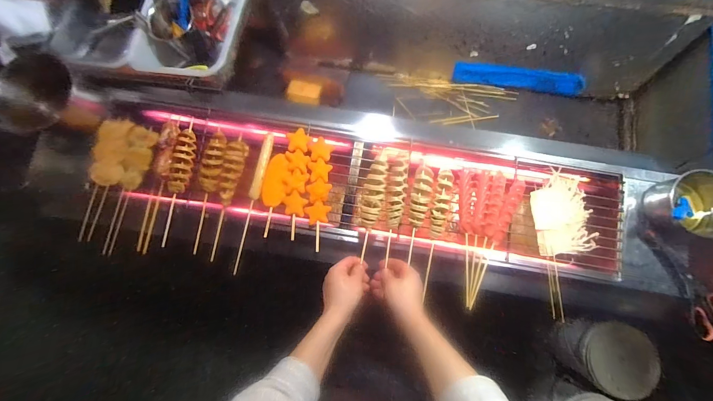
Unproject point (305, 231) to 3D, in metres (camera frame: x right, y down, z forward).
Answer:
(-0.111, 0.067, 0.661)

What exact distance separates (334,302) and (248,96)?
57.1 centimetres

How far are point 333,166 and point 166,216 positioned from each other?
15.29 inches

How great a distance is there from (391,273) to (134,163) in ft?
2.070

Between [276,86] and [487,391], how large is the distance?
0.964 metres

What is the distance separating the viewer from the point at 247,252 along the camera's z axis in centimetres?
66.0

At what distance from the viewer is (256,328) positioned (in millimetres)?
634

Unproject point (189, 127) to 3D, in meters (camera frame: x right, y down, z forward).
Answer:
(-0.386, -0.168, 0.702)

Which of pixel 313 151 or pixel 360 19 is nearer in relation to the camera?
pixel 313 151

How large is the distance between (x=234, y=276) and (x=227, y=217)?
131mm

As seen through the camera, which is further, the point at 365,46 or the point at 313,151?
the point at 365,46

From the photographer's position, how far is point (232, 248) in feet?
2.195

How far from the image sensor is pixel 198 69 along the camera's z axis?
2.329ft

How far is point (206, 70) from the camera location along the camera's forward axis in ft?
2.288

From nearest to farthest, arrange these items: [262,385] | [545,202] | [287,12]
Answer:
[262,385]
[545,202]
[287,12]

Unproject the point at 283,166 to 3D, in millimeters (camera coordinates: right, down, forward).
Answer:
(-161, -75, 672)

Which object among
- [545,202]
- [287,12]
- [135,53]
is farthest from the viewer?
[287,12]

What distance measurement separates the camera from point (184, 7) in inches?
28.90

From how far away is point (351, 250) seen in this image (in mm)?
667

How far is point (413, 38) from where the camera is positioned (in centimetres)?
82.9

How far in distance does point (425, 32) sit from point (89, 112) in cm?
86.2

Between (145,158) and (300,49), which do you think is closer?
(145,158)

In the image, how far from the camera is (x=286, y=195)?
66.4cm
